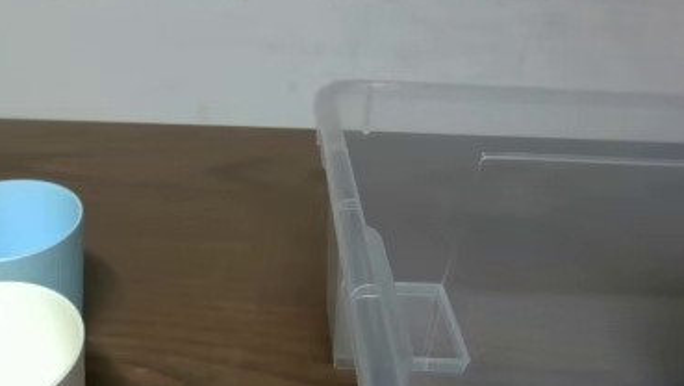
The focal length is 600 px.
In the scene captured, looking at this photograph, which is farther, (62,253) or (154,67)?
(154,67)

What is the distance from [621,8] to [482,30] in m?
0.119

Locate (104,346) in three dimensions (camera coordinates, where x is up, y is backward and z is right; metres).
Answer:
(-0.087, -0.323, -0.135)

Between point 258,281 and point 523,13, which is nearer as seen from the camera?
point 258,281

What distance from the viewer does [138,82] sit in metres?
0.562

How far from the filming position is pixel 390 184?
1.157 ft

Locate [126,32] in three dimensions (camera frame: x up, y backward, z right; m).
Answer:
(0.147, -0.536, -0.197)

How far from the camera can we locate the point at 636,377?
0.354 meters

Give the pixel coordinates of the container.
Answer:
(397, 372)

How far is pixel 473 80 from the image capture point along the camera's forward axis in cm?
59.5

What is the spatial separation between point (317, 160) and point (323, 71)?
0.283ft

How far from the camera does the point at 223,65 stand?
1.844ft

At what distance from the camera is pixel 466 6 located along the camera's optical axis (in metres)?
0.559

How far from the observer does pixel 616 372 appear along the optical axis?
356 millimetres

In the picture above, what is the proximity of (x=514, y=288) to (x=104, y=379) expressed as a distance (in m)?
0.261

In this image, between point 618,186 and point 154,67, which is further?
point 154,67

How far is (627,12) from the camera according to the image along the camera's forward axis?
1.891 ft

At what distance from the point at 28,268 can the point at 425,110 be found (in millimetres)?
216
